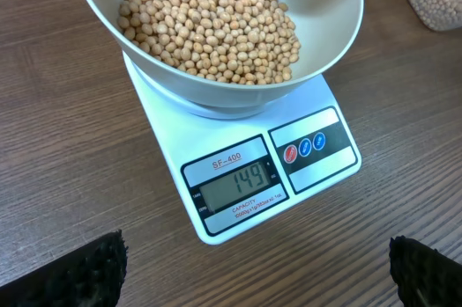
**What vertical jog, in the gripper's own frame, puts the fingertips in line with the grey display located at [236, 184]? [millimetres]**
Down: 46 mm

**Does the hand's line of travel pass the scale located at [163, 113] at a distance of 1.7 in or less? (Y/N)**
N

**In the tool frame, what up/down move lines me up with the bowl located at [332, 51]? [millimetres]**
Up: 49 mm

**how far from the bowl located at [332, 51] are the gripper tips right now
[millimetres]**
~133 mm

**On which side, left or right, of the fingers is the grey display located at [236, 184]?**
Left

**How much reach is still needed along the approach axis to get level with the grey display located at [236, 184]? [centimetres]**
~11.1 cm

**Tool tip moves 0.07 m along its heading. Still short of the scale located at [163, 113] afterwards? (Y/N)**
Y

